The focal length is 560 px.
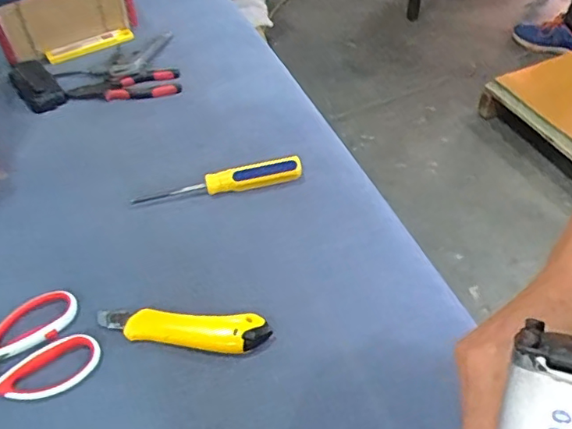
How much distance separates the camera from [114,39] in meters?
0.909

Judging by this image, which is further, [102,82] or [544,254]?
[544,254]

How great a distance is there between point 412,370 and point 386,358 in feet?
0.083

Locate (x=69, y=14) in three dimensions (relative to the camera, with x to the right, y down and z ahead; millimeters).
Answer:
(-326, -302, 842)

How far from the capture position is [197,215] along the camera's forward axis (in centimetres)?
65.2

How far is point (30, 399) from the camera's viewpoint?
497 millimetres

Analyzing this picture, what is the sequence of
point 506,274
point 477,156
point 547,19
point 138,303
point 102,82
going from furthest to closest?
1. point 547,19
2. point 477,156
3. point 506,274
4. point 102,82
5. point 138,303

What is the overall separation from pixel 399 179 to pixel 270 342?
1.259m

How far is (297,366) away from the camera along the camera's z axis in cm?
51.5

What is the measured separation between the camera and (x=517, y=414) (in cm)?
21.8

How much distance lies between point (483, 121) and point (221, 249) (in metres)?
1.484

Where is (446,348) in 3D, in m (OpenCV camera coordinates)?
(0.152, 0.127, 0.530)

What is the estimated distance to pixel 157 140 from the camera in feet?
2.385

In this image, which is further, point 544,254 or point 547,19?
point 547,19

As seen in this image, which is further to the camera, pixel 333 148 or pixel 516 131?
pixel 516 131

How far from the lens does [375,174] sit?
177.1 cm

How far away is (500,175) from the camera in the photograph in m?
1.723

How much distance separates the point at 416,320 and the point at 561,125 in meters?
1.579

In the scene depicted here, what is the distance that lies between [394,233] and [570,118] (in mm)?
1529

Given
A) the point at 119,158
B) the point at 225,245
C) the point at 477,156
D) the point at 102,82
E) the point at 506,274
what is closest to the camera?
the point at 225,245

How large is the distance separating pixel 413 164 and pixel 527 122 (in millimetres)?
419

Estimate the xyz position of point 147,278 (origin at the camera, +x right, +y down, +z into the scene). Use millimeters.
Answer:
(-148, 68, 595)

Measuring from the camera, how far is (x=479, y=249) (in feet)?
5.048
